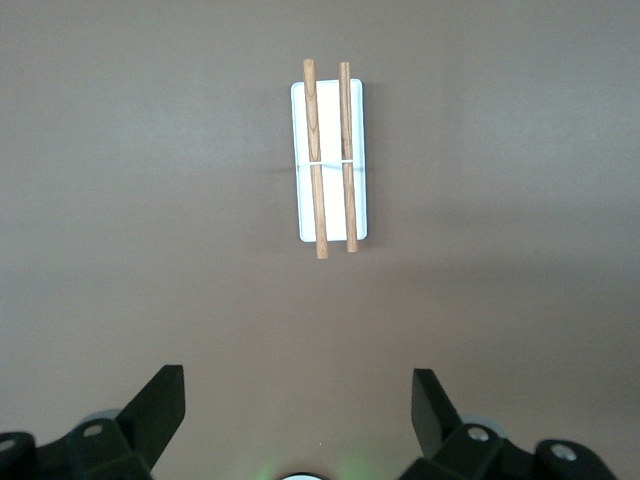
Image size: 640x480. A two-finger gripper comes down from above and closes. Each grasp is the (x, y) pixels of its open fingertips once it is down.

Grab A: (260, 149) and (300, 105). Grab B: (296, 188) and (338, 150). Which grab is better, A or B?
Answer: B

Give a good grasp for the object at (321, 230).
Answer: [[303, 164], [331, 162]]

